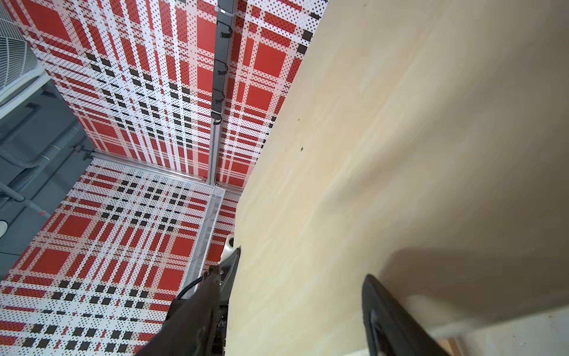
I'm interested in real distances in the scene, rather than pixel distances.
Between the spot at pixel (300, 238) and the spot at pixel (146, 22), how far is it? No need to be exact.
It's about 0.58 meters.
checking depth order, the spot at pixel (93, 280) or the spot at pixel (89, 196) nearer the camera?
the spot at pixel (93, 280)
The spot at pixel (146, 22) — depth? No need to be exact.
About 0.46 meters from the camera.
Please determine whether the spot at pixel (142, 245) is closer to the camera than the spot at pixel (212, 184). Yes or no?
Yes
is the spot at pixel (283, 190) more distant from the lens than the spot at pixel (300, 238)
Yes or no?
Yes
